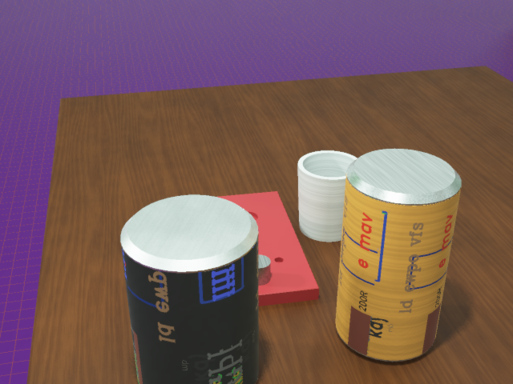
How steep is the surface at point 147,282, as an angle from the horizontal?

~90 deg

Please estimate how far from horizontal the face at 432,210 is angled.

~90 deg

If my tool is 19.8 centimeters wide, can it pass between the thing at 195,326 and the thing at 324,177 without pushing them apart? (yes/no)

No

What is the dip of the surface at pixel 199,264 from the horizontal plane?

~45 deg

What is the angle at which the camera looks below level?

~29 deg

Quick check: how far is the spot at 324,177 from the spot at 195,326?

~20.6 centimeters

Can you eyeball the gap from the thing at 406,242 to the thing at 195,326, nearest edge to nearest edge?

~5.8 centimeters

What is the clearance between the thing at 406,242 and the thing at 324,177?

~7.6 centimeters

